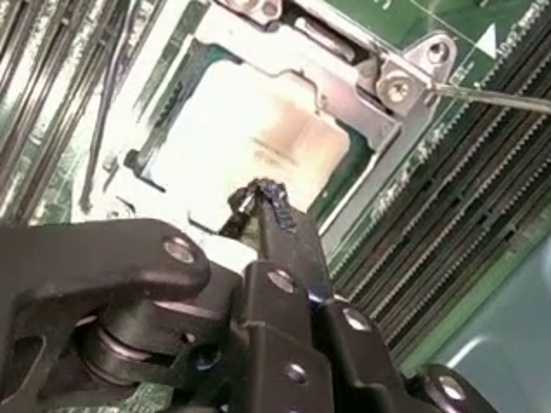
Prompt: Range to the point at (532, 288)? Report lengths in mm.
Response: 209 millimetres

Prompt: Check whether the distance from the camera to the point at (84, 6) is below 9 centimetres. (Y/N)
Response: N

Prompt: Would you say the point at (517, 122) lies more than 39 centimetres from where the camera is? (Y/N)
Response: N

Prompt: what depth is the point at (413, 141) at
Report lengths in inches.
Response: 7.7 inches

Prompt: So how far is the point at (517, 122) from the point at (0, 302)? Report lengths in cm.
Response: 15.3 centimetres

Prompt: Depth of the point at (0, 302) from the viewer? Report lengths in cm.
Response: 8.1 centimetres

